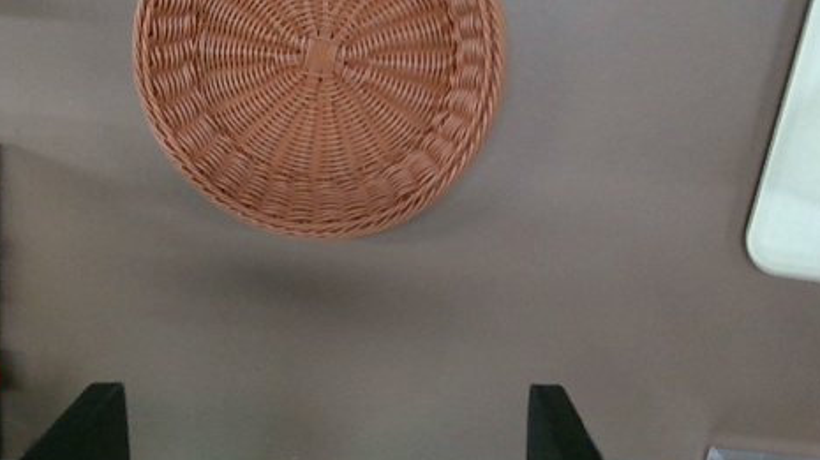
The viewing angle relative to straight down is 17 deg.
